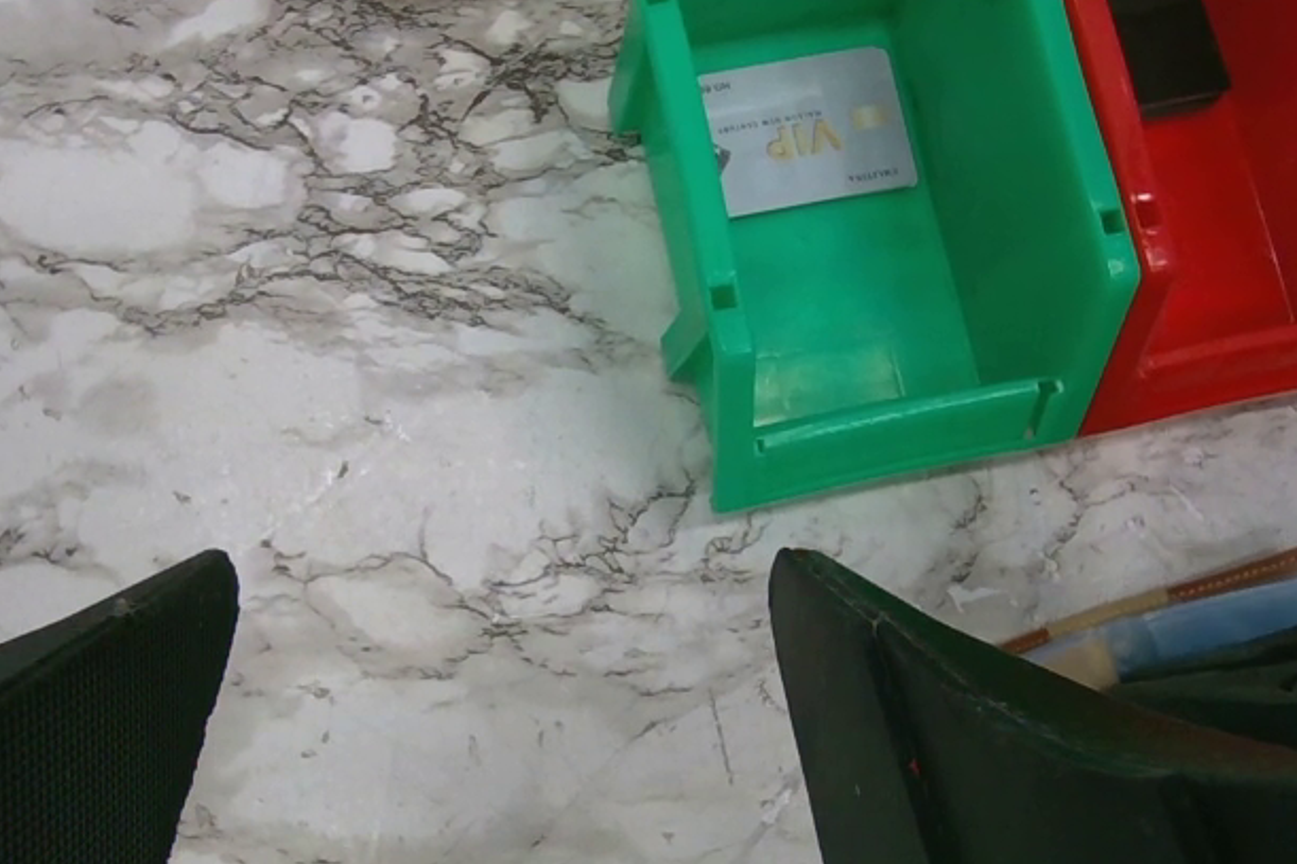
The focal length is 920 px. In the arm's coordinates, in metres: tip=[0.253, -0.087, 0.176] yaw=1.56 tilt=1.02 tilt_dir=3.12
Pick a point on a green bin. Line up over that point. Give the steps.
Green bin: pixel (892, 332)
Going straight down, the gripper lands at: (509, 582)
Error right in the picture ≈ 0.135 m
Error up in the picture ≈ 0.087 m
Picture right, in the arm's axes = (cos(yaw), sin(yaw)) = (cos(1.56), sin(1.56)) = (0.011, 1.000)
Picture up, in the arm's axes = (-sin(yaw), cos(yaw)) = (-1.000, 0.011)
Move = error right · picture right + error up · picture up = 0.135 · (0.011, 1.000) + 0.087 · (-1.000, 0.011) = (-0.086, 0.136) m
Goal = tip + move = (0.253, -0.087) + (-0.086, 0.136) = (0.167, 0.049) m
Distance to move = √((-0.086)² + 0.136²) = 0.161 m
Lined up already (within 0.02 m)? 0.161 ≥ 0.02, so no
